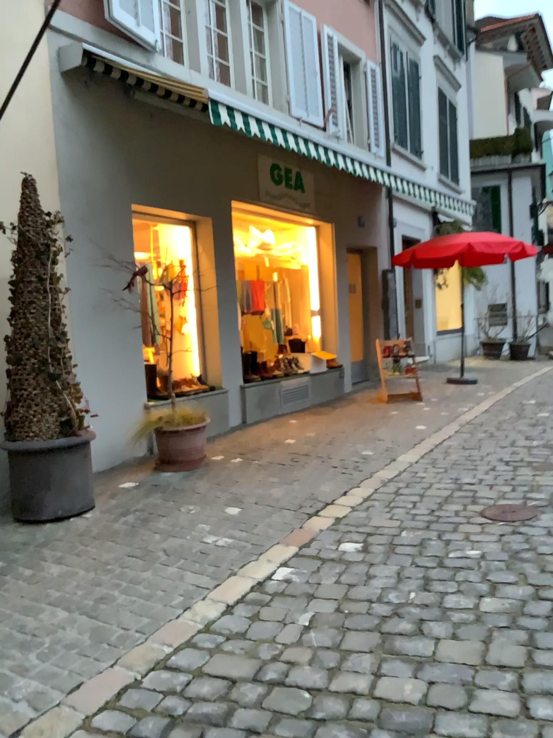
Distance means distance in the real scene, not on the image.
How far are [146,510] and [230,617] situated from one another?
1.48m

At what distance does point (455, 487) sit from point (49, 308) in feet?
9.46

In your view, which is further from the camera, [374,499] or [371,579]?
[374,499]

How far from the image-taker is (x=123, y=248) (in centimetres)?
486

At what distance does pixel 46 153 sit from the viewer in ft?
14.6

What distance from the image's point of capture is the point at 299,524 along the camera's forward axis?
3619 mm

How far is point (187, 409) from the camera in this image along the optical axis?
4.90 meters

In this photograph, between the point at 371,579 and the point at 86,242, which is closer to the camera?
the point at 371,579

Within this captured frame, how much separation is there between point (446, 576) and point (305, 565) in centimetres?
69

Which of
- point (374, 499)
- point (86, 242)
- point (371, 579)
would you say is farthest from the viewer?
point (86, 242)

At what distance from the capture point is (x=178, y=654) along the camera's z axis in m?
2.37

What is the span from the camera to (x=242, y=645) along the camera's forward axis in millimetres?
2389

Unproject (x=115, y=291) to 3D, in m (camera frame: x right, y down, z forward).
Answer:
(-1.27, -0.55, 4.86)

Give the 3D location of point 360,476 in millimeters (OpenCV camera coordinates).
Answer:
(619, 837, 4461)

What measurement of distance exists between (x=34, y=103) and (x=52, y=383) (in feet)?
6.72

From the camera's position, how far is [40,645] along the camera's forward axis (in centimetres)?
246

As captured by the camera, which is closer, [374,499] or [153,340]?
[374,499]

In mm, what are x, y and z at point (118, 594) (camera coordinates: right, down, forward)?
(-733, 1086, 2852)

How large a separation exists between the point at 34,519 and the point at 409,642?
2530mm

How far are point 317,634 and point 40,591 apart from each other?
1.38 meters

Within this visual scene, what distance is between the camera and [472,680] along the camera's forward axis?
2.02 meters

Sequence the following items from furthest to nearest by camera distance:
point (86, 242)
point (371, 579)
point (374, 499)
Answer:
point (86, 242)
point (374, 499)
point (371, 579)

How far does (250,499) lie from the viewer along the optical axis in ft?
13.3
